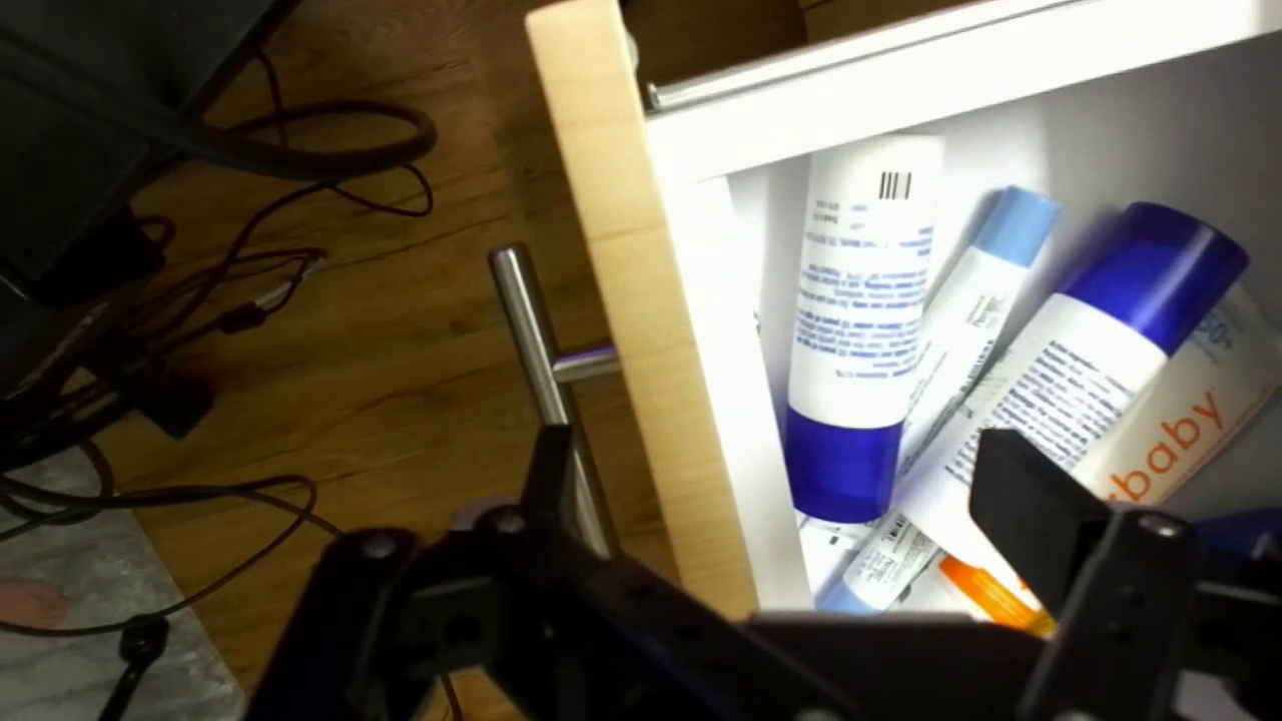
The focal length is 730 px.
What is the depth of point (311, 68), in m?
0.86
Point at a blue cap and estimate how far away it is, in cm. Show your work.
Position in the image: (1159, 281)
Edges: (1120, 321), (1200, 221)
Apparent size = √((1200 − 1120)² + (321 − 221)²) = 128 px
Actual size ≈ 3.8 cm
Depth = focal length × actual size ÷ apparent size = 730 × 3.8 ÷ 128 = 21.7 cm
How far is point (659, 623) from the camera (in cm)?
8.7
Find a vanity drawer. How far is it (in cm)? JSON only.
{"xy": [1102, 101], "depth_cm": 23.4}
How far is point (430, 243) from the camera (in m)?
0.93
